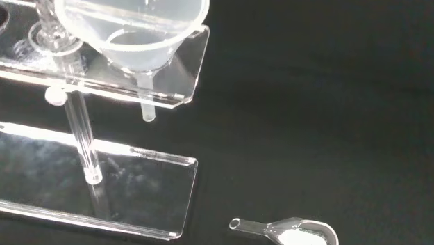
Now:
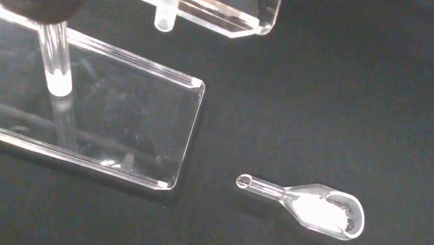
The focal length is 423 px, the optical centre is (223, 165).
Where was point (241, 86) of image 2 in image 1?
[226, 157]
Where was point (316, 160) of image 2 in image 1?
[294, 202]
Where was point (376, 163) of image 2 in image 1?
[345, 198]
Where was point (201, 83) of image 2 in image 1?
[195, 160]
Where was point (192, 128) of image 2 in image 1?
[191, 192]
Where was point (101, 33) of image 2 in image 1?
[120, 139]
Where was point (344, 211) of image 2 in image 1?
[322, 237]
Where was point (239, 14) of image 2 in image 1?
[174, 94]
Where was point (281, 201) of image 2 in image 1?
[266, 235]
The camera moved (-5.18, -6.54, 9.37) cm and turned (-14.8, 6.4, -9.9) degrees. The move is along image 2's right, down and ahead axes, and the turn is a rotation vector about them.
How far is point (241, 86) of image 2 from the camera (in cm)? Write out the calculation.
Match in image 1: (226, 157)
Lens distortion: small
With the camera's turn undone = (226, 157) rotated by (14.8, -6.4, 9.9) degrees = (189, 41)
Parallax in x = 189 - 241 = -52 px
Pixels from centre = 189 - 223 = -34 px
Depth = (focal length * move right - pixels from centre * move ahead) / parallax = (423 * (-5.18) - (-34) * 9.37) / (-52) = (-2191.14 - (-318.58)) / (-52) = -1872.56 / (-52) = 36.0 cm
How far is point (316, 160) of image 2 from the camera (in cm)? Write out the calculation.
Match in image 1: (294, 202)
Lens distortion: small
With the camera's turn undone = (294, 202) rotated by (14.8, -6.4, 9.9) degrees = (249, 100)
Parallax in x = 249 - 316 = -67 px
Pixels from centre = 249 - 223 = 26 px
Depth = (focal length * move right - pixels from centre * move ahead) / parallax = (423 * (-5.18) - 26 * 9.37) / (-67) = (-2191.14 - 243.62) / (-67) = -2434.76 / (-67) = 36.3 cm
